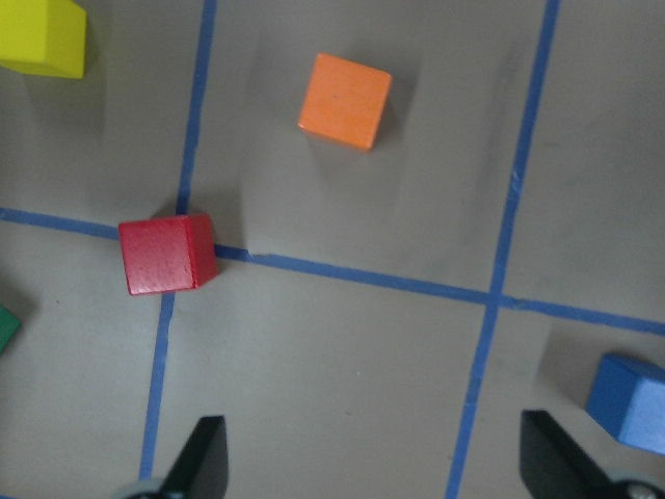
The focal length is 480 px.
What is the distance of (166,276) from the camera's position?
0.32 m

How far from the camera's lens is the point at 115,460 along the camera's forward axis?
15.49 inches

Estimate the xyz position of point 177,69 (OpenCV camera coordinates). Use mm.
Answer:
(-116, -133, 356)

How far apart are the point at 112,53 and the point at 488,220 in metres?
0.30

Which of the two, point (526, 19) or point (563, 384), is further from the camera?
point (563, 384)

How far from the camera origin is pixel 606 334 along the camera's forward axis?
37.0cm

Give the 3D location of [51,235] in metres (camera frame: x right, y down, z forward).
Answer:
(-0.219, -0.011, 0.374)

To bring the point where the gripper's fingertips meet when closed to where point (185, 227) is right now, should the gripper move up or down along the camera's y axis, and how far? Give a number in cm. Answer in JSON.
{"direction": "up", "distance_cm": 7.2}

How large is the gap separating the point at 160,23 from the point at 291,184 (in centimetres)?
15.0

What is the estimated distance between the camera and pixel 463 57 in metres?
0.35

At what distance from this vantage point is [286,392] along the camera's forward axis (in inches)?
15.07

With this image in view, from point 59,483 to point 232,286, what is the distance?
223 mm

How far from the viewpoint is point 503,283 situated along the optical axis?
368 mm

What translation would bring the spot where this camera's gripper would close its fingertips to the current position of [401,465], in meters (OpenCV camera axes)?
(0.042, 0.115, 0.227)

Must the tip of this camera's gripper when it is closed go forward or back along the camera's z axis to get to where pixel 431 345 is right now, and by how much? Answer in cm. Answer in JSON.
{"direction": "forward", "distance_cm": 21.5}

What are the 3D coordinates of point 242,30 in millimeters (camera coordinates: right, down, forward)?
(-67, -159, 351)

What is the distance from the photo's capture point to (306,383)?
0.38 meters

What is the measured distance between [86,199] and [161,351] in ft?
0.43

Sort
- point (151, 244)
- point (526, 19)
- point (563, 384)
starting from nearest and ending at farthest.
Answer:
point (151, 244) < point (526, 19) < point (563, 384)

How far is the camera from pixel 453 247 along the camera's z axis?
0.37 m

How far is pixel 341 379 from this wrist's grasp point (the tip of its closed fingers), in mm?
225

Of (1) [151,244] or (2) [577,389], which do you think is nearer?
(1) [151,244]

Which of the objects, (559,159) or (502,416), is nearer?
(559,159)

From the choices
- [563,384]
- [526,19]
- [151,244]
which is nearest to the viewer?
[151,244]

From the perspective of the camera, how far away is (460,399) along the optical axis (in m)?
0.38

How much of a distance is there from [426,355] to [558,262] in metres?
0.12

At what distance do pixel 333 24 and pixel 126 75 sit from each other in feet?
0.52
